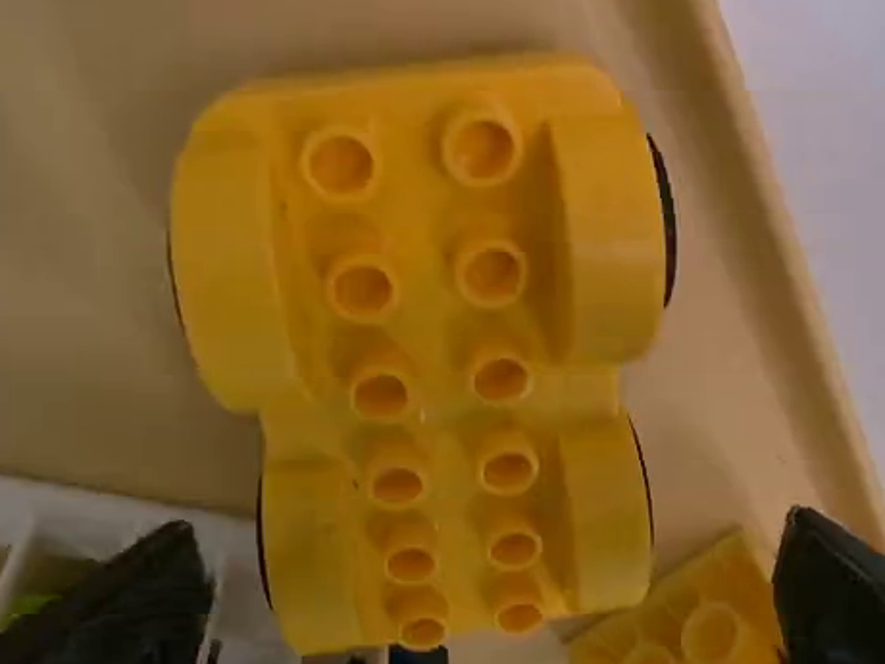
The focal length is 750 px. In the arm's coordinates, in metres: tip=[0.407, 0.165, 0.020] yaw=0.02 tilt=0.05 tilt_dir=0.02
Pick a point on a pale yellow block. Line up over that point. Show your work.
Pale yellow block: pixel (676, 636)
Where the gripper would land: (484, 482)
Gap right in the image ≈ 0.038 m
Gap up in the image ≈ -0.055 m
Image right, in the arm's axes = (cos(yaw), sin(yaw)) = (cos(0.02), sin(0.02)) = (1.000, 0.020)
Image up, in the arm's axes = (-sin(yaw), cos(yaw)) = (-0.020, 1.000)
Move = gap right · image right + gap up · image up = 0.038 · (1.000, 0.020) + (-0.055) · (-0.020, 1.000) = (0.039, -0.054) m
New position = tip + move = (0.407, 0.165) + (0.039, -0.054) = (0.446, 0.111) m
Length of the move = √(0.039² + (-0.054)²) = 0.067 m
Lined up to begin with (within 0.02 m)? 0.067 ≥ 0.02, so no
